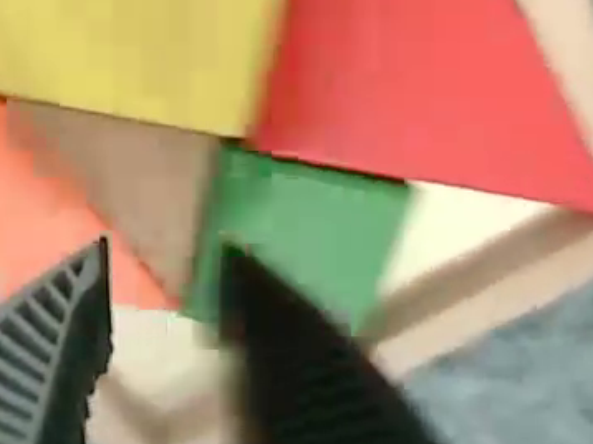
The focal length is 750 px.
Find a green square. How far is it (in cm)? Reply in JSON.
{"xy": [318, 226], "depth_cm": 13.5}
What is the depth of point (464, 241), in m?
0.146
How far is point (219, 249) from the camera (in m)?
0.129
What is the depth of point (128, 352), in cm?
15.4
